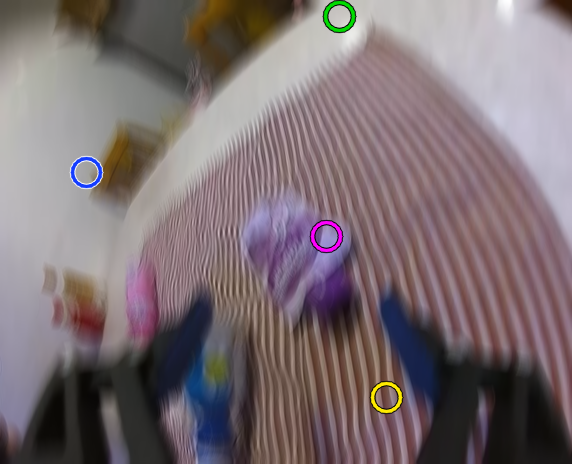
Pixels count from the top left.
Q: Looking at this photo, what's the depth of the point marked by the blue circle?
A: approximately 37.5 in
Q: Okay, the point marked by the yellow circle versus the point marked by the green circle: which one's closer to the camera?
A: the point marked by the yellow circle
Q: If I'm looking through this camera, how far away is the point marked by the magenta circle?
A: approximately 7.2 in
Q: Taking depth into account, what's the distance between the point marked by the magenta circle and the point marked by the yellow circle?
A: approximately 4.5 in
